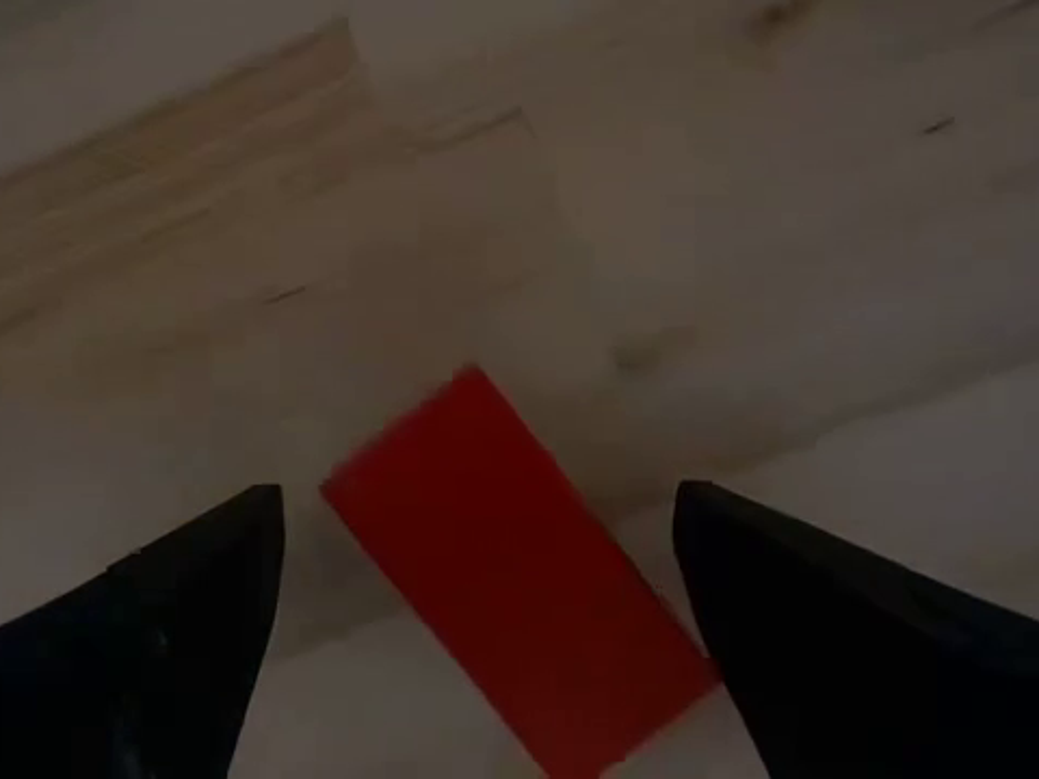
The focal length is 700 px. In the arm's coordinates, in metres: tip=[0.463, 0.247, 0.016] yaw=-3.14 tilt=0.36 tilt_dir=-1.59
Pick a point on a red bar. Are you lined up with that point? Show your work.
Red bar: at (516, 568)
Spot straight below the gripper: (487, 518)
Gap right in the picture ≈ 0.004 m
Gap up in the picture ≈ -0.006 m
Picture right, in the arm's axes = (cos(yaw), sin(yaw)) = (cos(-3.14), sin(-3.14)) = (-1.000, -0.002)
Picture up, in the arm's axes = (-sin(yaw), cos(yaw)) = (0.002, -1.000)
Move = gap right · picture right + gap up · picture up = 0.004 · (-1.000, -0.002) + (-0.006) · (0.002, -1.000) = (-0.004, 0.006) m
Goal = tip + move = (0.463, 0.247) + (-0.004, 0.006) = (0.459, 0.253) m
Length of the move = √((-0.004)² + 0.006²) = 0.007 m
Lined up (within 0.02 m)? 0.007 < 0.02, so yes
